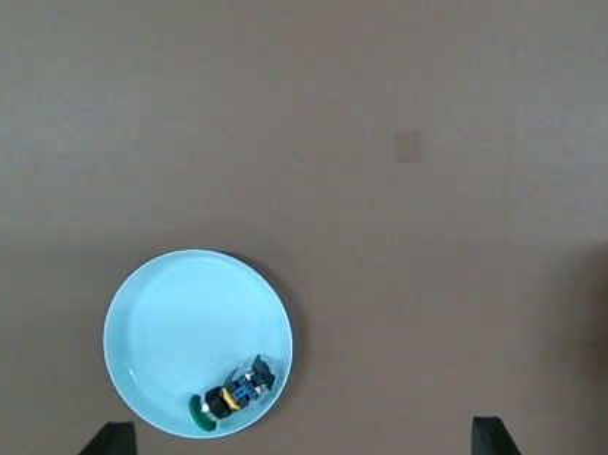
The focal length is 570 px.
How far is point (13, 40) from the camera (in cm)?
55.3
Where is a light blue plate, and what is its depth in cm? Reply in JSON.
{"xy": [194, 313], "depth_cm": 56.0}
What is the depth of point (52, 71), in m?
0.553
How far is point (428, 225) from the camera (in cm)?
54.4
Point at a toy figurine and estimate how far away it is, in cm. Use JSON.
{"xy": [248, 382], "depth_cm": 52.6}
